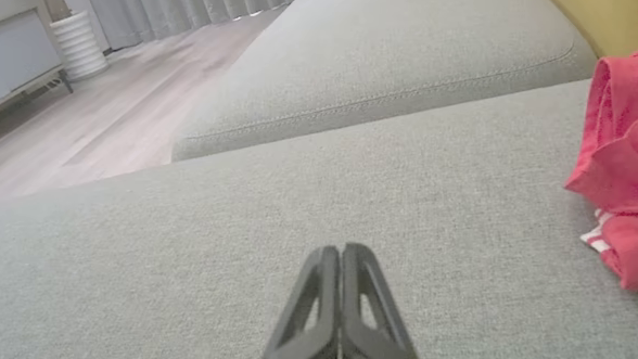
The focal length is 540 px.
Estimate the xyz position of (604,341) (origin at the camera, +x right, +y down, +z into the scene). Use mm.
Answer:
(105, 59, 187)

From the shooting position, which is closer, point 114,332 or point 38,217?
point 114,332

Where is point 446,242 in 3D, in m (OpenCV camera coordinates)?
(0.063, 0.031, 0.260)

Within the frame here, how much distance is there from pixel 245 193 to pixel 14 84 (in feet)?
9.519

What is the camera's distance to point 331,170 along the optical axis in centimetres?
37.4

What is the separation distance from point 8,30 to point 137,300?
10.046 ft

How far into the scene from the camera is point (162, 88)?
265.5 centimetres

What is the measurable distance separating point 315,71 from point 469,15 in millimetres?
223

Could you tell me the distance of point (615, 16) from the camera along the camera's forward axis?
58.0 centimetres

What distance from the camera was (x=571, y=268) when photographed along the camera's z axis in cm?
22.1

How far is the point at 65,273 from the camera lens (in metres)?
0.357

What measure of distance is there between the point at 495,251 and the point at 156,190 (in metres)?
0.303

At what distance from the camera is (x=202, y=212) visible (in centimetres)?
37.6

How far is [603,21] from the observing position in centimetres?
61.8

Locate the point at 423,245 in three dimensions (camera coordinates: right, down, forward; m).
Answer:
(0.052, 0.033, 0.263)

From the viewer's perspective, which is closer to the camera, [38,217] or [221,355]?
[221,355]

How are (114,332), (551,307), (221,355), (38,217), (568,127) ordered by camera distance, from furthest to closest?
(38,217) > (568,127) > (114,332) > (221,355) > (551,307)

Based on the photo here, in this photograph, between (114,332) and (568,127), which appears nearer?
(114,332)

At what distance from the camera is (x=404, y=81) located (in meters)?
0.633

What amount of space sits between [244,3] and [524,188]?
155.36 inches

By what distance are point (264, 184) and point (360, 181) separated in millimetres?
80

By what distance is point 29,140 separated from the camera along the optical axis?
8.135 ft

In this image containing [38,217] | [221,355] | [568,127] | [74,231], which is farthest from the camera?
[38,217]
